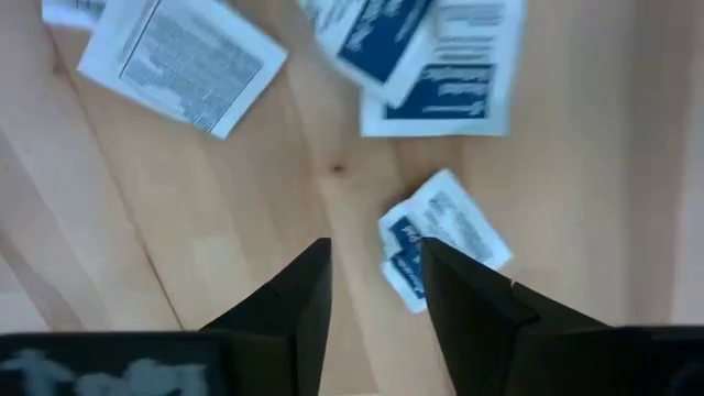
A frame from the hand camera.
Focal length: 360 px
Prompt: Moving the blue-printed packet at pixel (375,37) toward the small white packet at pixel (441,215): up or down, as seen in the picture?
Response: Down.

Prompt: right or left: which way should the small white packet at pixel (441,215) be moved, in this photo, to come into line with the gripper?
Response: Left.

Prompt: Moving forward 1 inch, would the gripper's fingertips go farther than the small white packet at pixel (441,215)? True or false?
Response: False.

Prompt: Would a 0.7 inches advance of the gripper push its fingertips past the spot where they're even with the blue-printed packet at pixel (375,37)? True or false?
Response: False.

